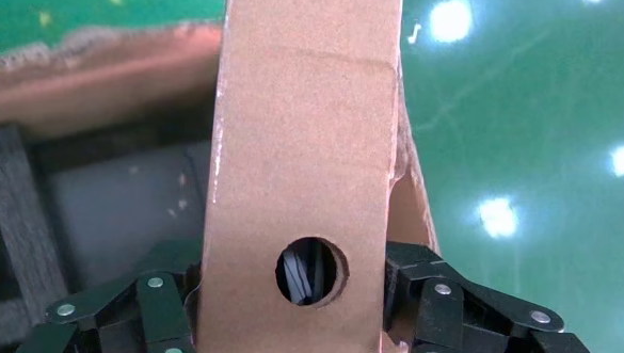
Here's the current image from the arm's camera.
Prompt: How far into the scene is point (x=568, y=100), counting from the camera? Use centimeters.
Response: 82.2 centimetres

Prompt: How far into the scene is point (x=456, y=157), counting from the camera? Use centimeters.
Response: 73.5 centimetres

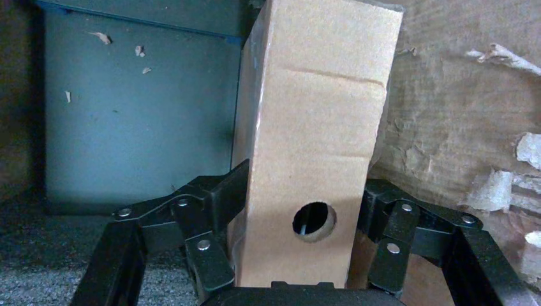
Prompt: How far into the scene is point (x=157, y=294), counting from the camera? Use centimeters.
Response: 18.0 centimetres

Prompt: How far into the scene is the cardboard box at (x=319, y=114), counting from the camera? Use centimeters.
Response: 11.3 centimetres

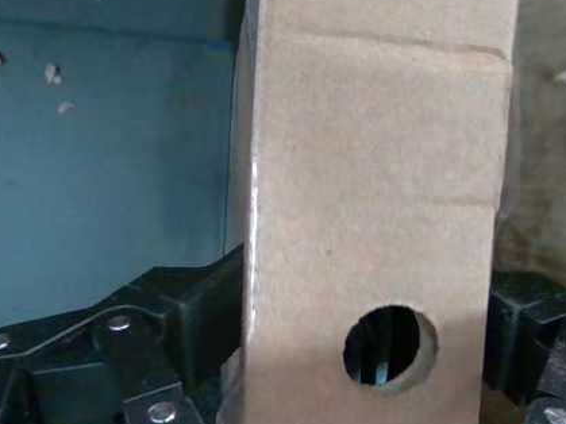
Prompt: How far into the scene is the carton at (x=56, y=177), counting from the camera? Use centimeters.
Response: 31.8 centimetres

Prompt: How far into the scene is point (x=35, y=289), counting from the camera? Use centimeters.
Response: 32.3 centimetres

